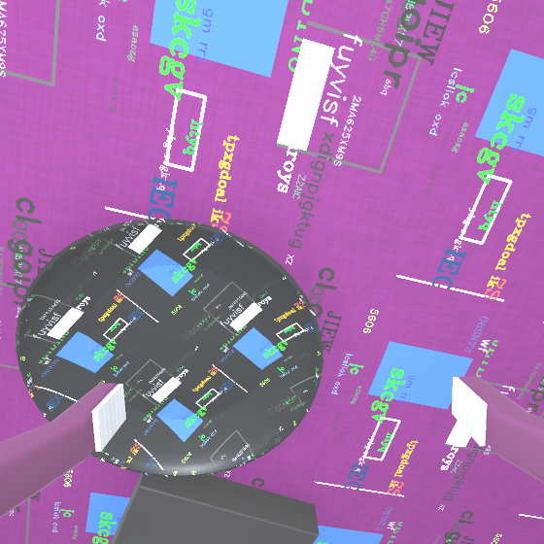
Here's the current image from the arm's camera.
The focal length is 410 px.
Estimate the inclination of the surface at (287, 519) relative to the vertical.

0°

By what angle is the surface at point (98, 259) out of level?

27°

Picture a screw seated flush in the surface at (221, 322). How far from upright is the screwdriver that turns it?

0°

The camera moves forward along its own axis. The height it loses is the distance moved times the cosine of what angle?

22°

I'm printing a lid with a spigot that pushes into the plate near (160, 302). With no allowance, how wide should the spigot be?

15 cm

